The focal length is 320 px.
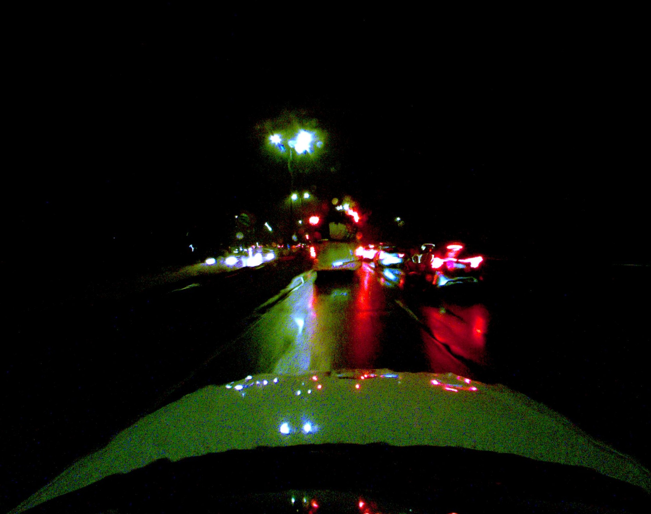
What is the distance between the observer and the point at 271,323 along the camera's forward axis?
22.0 feet

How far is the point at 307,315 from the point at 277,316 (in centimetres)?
67

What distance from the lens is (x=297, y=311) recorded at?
26.0 ft

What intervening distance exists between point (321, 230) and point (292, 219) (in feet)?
39.6

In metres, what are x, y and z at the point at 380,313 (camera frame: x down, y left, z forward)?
(1.24, -1.22, 7.22)

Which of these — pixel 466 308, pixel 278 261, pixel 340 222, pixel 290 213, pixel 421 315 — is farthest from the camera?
pixel 290 213

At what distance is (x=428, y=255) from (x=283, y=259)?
13835 millimetres

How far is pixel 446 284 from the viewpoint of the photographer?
9.47m

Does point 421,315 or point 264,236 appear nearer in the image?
point 421,315

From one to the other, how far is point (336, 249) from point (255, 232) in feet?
13.1

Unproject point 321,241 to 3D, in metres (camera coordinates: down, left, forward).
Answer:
(-0.69, 0.17, 15.17)

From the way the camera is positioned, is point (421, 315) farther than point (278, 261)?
No

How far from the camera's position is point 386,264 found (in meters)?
21.2

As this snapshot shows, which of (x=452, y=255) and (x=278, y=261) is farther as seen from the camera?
(x=278, y=261)

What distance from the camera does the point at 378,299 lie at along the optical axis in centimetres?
929

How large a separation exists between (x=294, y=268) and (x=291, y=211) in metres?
7.72

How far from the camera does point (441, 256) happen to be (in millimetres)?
9427

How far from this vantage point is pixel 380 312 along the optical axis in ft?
24.1

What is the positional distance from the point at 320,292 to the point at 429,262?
22.2ft

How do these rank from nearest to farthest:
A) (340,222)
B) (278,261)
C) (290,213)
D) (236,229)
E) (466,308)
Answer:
1. (466,308)
2. (236,229)
3. (340,222)
4. (278,261)
5. (290,213)

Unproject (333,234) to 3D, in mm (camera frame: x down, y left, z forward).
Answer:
(-1029, -390, 15138)

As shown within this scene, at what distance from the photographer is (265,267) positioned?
14.7 metres

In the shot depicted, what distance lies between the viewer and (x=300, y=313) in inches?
297
